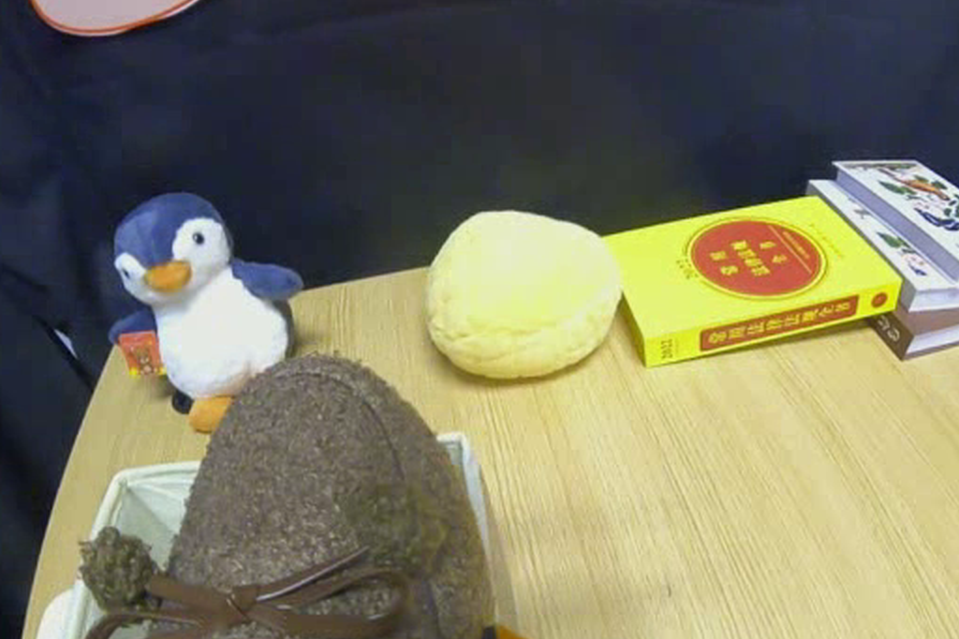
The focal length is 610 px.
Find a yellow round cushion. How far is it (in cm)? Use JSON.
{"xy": [523, 293], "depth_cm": 45.5}
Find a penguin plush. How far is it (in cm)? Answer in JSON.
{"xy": [199, 304], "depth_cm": 47.1}
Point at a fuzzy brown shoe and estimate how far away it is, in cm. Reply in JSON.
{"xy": [311, 548], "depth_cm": 12.4}
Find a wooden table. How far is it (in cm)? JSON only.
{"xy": [845, 529], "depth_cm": 37.5}
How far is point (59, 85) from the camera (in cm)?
53.4
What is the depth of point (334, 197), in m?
0.686
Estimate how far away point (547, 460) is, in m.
0.460
